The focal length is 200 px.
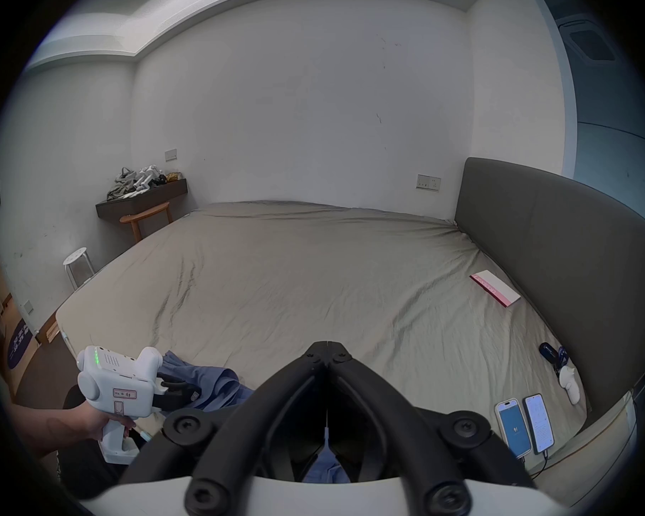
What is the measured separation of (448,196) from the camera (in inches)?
48.56

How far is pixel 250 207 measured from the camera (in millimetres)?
1341

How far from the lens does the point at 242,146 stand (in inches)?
50.90

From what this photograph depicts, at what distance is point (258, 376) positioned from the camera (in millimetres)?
359

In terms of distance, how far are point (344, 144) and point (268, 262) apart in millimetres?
960

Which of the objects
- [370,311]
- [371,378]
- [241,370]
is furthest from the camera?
[370,311]

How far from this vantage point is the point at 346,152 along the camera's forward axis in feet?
4.033

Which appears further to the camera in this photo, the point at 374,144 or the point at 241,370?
the point at 374,144

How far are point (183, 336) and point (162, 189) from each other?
1.448 metres

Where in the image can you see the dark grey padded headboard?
(564,266)

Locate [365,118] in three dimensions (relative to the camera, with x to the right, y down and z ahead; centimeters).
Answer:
(27.3, -90.6, 109.3)

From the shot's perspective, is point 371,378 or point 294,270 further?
point 294,270

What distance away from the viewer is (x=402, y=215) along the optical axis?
50.86 inches

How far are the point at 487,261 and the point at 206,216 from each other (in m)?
1.709

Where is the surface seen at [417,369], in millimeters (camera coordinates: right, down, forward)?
(208, 247, 369)

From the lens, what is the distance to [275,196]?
1455 mm

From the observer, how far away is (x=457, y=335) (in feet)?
1.446

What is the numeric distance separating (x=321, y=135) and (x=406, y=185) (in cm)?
67.7
